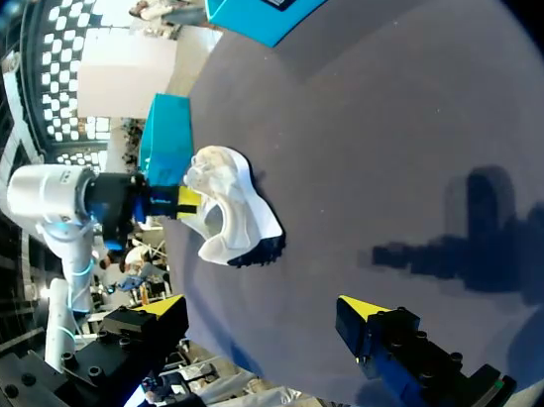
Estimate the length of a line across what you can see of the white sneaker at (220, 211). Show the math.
True size ≈ 13.0 cm
Endpoints: (191, 227), (256, 194)
Size in the image = √((256 - 191)² + (227 - 194)²) = 73 px
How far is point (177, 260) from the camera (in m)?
0.822
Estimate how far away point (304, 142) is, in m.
0.277
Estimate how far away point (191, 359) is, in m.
3.838
